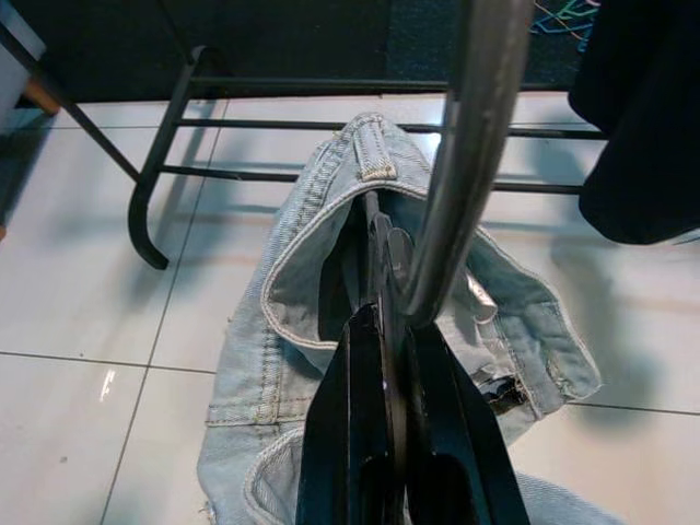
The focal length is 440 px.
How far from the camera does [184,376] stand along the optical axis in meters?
0.770

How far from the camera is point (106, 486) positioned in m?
0.709

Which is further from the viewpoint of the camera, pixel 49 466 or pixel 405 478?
pixel 49 466

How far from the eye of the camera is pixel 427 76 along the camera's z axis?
3.188 ft

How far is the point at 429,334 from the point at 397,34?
111.2 cm

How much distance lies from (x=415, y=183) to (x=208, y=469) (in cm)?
10.8

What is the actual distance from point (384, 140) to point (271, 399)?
0.302 feet

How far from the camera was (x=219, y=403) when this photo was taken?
5.71 inches

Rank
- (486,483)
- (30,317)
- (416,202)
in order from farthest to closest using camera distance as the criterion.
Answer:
1. (30,317)
2. (416,202)
3. (486,483)

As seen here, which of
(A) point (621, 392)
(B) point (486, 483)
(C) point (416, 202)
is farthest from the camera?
(A) point (621, 392)

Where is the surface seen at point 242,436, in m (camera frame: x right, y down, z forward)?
(-0.034, 0.056, 0.139)

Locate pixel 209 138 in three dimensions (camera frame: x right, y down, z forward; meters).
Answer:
(-0.312, -0.265, 0.989)

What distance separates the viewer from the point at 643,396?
0.669m

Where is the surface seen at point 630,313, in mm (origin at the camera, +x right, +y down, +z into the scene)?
(460, 92, 723)

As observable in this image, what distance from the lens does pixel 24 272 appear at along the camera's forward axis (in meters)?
0.899

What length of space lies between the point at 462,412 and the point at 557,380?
0.232ft

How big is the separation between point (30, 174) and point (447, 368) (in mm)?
1216

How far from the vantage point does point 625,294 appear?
0.737 meters

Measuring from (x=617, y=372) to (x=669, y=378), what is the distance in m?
0.073

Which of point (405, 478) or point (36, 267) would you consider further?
point (36, 267)

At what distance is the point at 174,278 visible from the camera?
850 mm

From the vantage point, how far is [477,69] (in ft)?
0.208

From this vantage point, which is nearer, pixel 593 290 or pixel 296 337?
pixel 296 337
